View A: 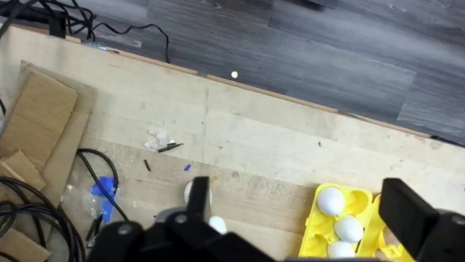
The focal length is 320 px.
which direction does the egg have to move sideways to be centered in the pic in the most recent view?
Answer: left
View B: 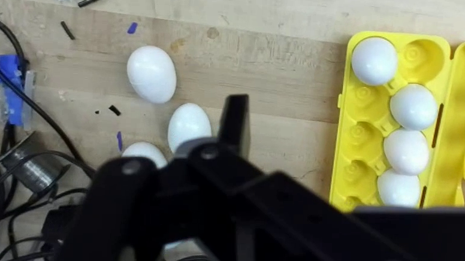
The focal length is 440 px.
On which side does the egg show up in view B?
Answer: left
